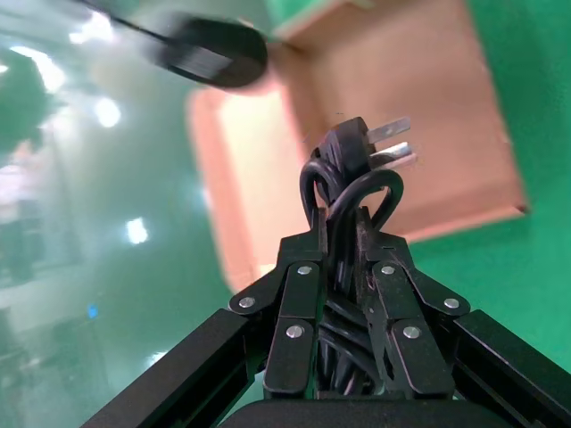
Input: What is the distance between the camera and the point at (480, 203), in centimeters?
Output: 32.3
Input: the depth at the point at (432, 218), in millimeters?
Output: 351
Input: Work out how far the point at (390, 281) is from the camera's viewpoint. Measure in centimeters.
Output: 11.5
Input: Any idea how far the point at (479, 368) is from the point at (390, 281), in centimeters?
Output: 3.3
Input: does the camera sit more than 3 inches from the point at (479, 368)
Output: Yes.
